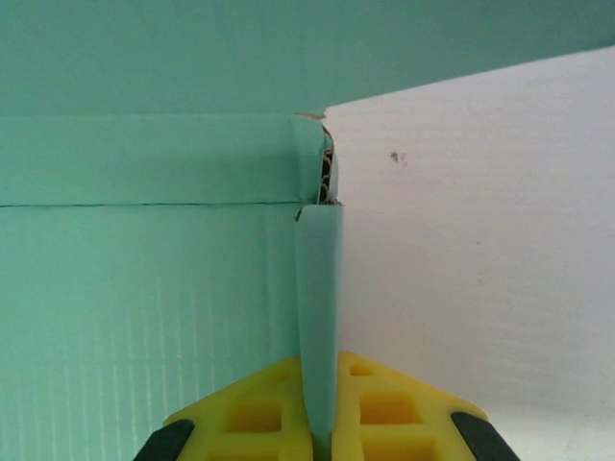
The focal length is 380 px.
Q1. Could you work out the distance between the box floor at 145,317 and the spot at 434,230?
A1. 8.9 centimeters

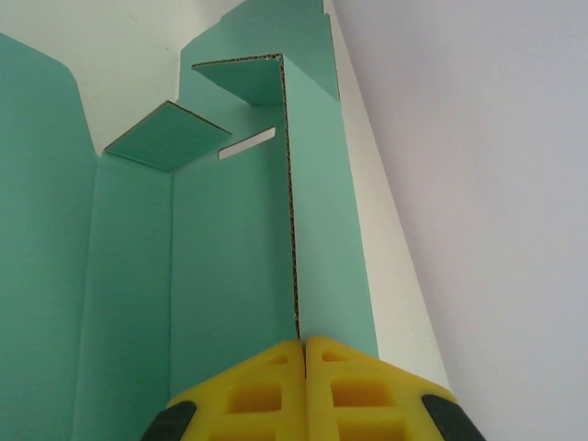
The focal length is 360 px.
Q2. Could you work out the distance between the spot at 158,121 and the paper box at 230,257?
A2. 7.1 centimeters

